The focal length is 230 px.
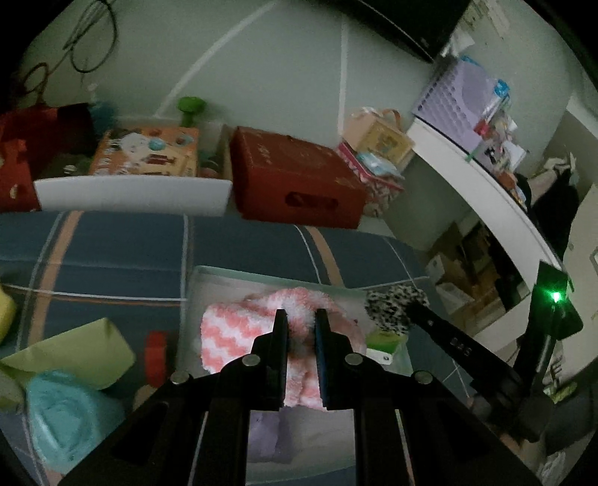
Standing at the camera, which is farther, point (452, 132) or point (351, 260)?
point (452, 132)

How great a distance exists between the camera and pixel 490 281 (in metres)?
1.268

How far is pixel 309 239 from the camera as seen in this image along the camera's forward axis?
40.1cm

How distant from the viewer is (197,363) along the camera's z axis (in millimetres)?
195

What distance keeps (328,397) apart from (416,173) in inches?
42.41

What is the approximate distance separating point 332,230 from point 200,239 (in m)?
0.254

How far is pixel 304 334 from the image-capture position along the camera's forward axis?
0.352 ft

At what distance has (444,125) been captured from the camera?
0.520 metres

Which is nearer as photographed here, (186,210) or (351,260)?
(186,210)

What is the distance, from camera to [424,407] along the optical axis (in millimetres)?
50

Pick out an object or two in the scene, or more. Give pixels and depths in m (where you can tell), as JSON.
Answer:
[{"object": "teal rolled towel", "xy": [67, 415]}, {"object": "white desk", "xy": [486, 187], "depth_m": 0.438}, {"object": "white tray", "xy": [131, 193], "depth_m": 0.286}, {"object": "fluffy pink-and-white zigzag cloth", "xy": [239, 337], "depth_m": 0.114}, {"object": "clear plastic bin", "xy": [224, 275]}, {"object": "red cardboard box", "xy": [299, 180], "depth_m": 0.464}]

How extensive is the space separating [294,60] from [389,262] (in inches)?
21.93

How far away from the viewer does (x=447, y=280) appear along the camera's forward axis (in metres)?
0.612

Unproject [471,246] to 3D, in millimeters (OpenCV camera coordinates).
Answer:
(1340, -80, 1413)

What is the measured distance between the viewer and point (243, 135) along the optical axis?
0.493m

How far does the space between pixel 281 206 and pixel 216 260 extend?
0.739ft

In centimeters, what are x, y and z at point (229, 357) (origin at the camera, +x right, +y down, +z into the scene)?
(-3.9, 5.7, 11.7)

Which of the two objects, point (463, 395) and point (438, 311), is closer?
point (463, 395)
